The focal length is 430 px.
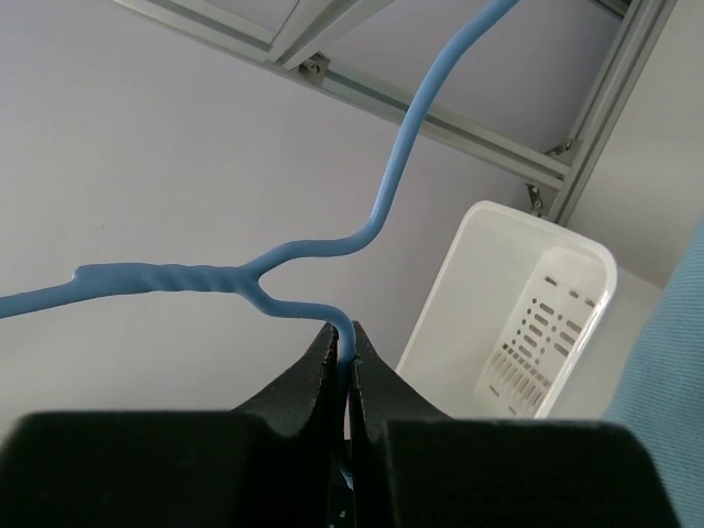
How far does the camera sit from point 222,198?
2.010 feet

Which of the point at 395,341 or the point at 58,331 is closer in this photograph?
the point at 58,331

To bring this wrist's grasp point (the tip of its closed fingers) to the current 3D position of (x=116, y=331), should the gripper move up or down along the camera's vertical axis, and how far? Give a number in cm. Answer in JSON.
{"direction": "down", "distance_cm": 7.7}

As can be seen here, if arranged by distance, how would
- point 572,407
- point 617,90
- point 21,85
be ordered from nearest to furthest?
1. point 572,407
2. point 21,85
3. point 617,90

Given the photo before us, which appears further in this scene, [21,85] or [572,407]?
[21,85]

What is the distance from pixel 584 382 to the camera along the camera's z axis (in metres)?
0.43

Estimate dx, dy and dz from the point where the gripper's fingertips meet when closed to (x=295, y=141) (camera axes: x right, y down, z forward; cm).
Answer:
(-7.6, -19.8, 45.8)

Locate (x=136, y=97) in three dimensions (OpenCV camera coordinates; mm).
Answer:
(-271, -215, 539)

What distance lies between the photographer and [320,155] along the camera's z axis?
623 millimetres

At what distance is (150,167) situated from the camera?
1.883ft

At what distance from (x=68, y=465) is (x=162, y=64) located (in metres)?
0.61

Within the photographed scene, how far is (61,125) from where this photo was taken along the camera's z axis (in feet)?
1.74

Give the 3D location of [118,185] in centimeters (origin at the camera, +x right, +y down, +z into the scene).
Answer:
(-31.3, -11.0, 57.2)

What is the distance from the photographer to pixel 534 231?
0.59 meters

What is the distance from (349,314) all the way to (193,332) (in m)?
0.25

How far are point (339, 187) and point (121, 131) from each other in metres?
0.30

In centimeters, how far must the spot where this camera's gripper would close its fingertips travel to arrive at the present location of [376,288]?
58.4

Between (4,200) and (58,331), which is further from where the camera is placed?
(58,331)

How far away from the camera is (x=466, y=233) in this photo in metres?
0.63

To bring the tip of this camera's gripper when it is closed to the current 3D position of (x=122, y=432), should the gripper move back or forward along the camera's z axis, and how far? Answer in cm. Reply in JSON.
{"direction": "back", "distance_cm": 11.6}

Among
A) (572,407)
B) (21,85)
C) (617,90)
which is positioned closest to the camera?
(572,407)

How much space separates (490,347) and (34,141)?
2.328 ft

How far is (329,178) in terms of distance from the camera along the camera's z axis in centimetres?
64.0

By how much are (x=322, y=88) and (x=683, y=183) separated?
45.4 cm

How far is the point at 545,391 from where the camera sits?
60.0cm

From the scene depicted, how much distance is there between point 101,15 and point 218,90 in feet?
0.48

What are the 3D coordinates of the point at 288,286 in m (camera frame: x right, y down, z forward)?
(-0.101, 0.030, 0.689)
